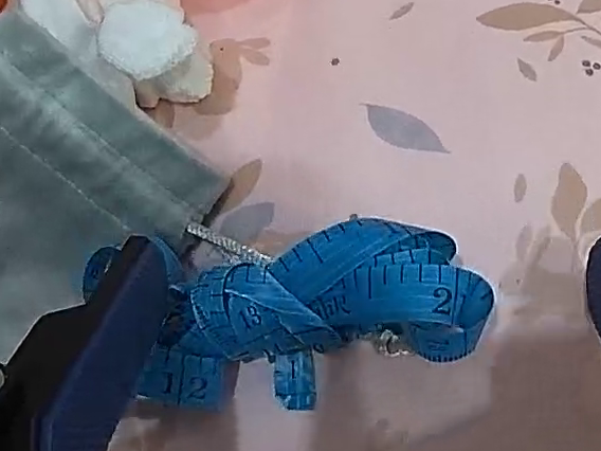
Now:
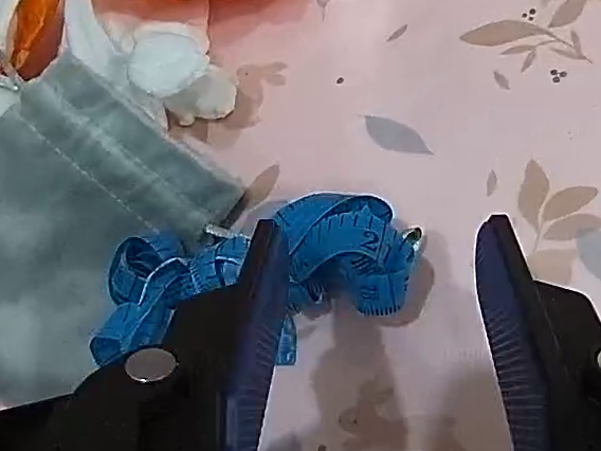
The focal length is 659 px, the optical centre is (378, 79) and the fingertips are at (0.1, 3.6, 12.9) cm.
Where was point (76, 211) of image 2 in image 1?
[27, 206]
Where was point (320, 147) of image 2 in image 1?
[313, 140]
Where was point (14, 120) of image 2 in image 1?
out of view
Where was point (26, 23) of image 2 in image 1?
out of view
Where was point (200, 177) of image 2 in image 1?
[183, 165]
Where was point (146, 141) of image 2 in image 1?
[116, 120]
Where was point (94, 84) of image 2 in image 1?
[51, 50]
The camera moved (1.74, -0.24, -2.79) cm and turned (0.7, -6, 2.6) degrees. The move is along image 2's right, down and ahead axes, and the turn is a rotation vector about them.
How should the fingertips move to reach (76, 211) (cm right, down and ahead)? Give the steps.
In image 1: (27, 206)
Lens distortion: too large to triangulate
Depth ~ 16.3 cm
Right of the camera ~ -8.2 cm
Down from the camera ~ 3.6 cm
From the fingertips = (right, down, depth) - fingertips = (-8.2, 3.6, 16.3) - (0.1, 3.6, 12.9) = (-8.3, 0.0, 3.4) cm
Would the fingertips close on that exact spot? no
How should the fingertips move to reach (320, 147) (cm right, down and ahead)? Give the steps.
In image 1: (313, 140)
Lens distortion: small
With the camera's turn undone = (313, 140) rotated by (-0.7, 6, -2.6) degrees = (385, 149)
Shift in x = 385 - 320 = 65 px
Pixels from centre = 385 - 378 = 7 px
Depth = (focal length * move right - pixels from centre * move ahead) / shift = (659 * 1.74 - 7 * (-2.79)) / 65 = (1146.66 - (-19.53)) / 65 = 1166.19 / 65 = 17.9 cm
Right of the camera = (x - centre x) * depth / focal length = (320 - 378) * 17.9 / 659 = -1.6 cm
Down from the camera = (y - centre y) * depth / focal length = (147 - 79) * 17.9 / 659 = 1.8 cm
From the fingertips = (right, down, depth) - fingertips = (-1.6, 1.8, 17.9) - (0.1, 3.6, 12.9) = (-1.7, -1.8, 5.0) cm
Would the fingertips close on that exact spot? no
